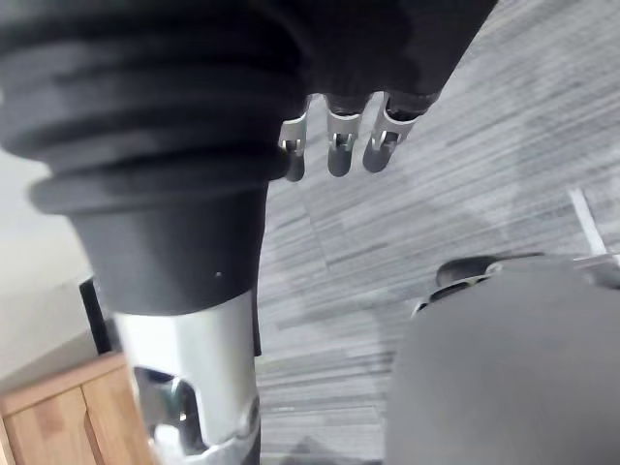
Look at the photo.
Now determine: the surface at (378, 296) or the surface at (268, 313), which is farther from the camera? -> surface at (268, 313)
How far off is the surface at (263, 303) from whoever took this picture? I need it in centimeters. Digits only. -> 79.8
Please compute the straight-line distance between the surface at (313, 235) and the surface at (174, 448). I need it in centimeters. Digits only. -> 64.3
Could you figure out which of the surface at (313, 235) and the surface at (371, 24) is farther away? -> surface at (313, 235)
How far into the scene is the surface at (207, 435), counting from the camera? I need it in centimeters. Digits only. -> 6.2
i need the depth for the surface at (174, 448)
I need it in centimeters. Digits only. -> 6.0
